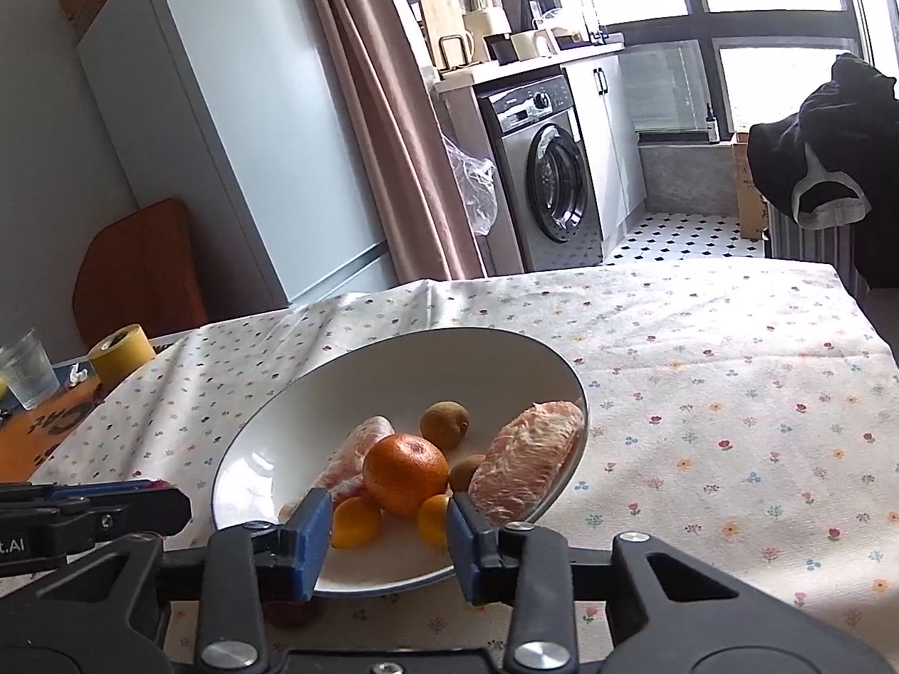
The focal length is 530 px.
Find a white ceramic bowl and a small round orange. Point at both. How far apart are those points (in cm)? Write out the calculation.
White ceramic bowl: at (496, 372), depth ≈ 31.8 cm
Small round orange: at (425, 520), depth ≈ 23.7 cm
Difference in the image plane ≈ 8.4 cm
Depth difference = 31.8 − 23.7 = 8.1 cm
Distance = √(difference in the image plane² + depth difference²) = √(8.4² + 8.1²) = 11.7 cm
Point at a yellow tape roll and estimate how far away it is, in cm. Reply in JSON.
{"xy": [124, 350], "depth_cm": 58.2}
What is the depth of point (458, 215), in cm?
134.1
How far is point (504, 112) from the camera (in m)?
1.521
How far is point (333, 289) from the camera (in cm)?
120.0
